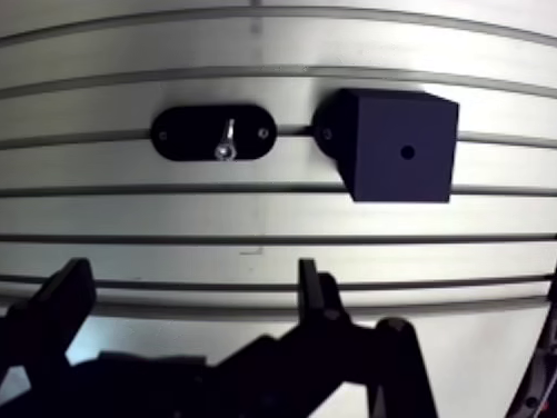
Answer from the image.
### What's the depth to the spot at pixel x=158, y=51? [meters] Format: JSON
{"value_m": 0.326}

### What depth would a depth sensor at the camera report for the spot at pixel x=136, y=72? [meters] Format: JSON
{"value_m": 0.333}

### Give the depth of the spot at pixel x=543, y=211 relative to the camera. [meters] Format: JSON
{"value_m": 0.379}

